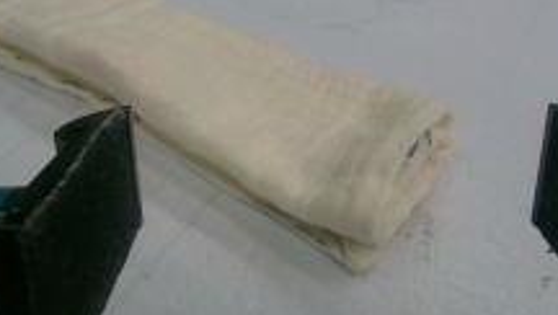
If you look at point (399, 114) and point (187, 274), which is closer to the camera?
point (187, 274)

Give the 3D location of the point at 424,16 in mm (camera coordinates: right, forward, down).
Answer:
(78, 294, -75)

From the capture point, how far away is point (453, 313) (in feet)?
0.580

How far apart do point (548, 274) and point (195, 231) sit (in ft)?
0.389

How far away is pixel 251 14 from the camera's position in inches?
11.40

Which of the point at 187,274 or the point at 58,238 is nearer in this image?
the point at 58,238

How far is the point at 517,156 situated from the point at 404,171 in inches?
2.50

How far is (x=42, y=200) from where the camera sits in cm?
6.9

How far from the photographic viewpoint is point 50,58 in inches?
8.92

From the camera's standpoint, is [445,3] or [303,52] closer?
[303,52]

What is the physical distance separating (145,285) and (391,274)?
0.079 m

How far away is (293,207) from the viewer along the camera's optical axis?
18.3cm

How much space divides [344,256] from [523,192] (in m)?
0.078

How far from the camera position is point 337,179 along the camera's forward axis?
184mm

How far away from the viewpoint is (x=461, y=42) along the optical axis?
0.914ft

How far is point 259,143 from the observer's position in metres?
0.199

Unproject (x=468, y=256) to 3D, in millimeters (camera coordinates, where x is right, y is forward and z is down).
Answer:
(64, 191, 33)

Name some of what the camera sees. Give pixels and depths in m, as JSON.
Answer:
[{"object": "cloth", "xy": [184, 83], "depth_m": 0.212}]
